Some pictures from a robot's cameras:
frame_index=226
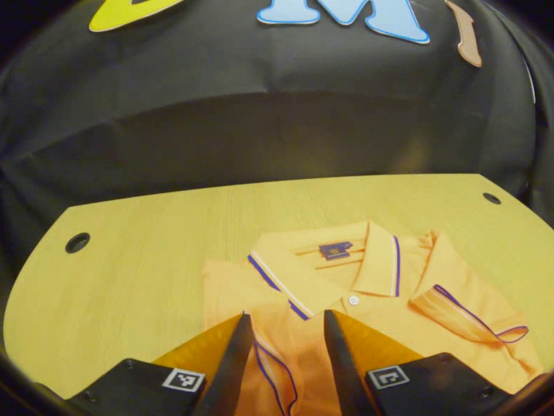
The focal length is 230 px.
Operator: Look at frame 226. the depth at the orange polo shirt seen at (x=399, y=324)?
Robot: 6.5 inches
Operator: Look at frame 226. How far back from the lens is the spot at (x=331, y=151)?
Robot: 17.4 inches
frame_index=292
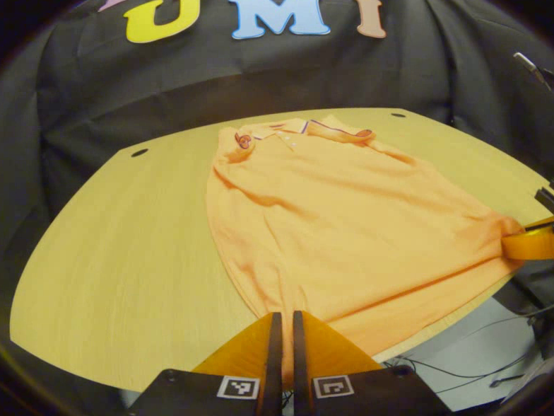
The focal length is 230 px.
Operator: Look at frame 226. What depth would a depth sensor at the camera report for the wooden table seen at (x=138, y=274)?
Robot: 9.0 inches
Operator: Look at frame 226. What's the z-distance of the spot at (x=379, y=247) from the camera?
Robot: 9.7 inches
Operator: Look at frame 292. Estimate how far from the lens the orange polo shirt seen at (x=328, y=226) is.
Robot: 9.4 inches
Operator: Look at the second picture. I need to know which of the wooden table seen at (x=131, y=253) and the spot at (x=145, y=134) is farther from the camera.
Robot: the spot at (x=145, y=134)
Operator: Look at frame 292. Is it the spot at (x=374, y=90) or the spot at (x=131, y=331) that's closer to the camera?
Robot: the spot at (x=131, y=331)
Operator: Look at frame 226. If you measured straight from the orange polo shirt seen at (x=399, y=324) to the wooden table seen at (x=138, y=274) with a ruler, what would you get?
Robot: 11.7 inches
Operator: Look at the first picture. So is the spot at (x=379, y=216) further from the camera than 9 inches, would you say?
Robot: yes
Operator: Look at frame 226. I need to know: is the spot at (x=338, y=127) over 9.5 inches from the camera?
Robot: yes
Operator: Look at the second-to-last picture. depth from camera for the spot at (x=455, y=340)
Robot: 5.1 inches
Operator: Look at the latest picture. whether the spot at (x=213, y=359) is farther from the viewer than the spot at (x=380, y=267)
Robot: no
